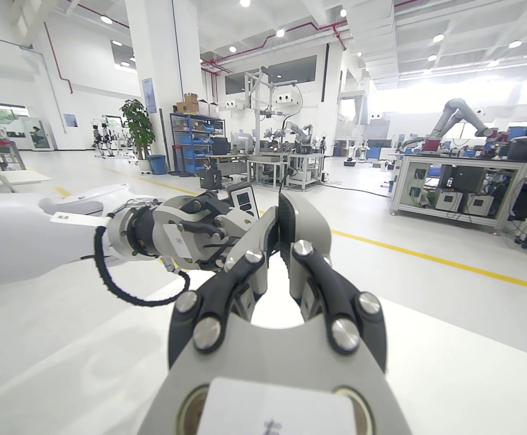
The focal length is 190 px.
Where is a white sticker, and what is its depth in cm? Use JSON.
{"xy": [236, 407], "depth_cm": 4.4}
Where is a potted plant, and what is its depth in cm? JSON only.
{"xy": [141, 130], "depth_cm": 394.9}
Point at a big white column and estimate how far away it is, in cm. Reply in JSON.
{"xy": [163, 29], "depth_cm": 335.1}
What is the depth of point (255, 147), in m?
4.030
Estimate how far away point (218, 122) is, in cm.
438.0
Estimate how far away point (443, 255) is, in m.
1.794
